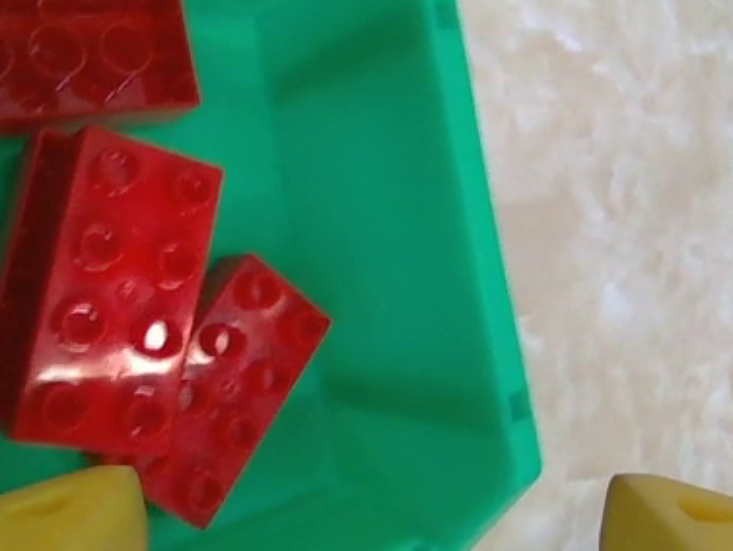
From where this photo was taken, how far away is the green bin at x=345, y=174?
It's roughly 201mm from the lens.
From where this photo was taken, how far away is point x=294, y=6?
It's roughly 206mm from the lens.
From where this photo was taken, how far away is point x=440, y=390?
It's roughly 186mm from the lens.
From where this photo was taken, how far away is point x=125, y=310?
It's roughly 158mm from the lens.
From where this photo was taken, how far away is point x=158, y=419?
It's roughly 162mm from the lens.
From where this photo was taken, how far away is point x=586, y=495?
It's roughly 297mm from the lens.
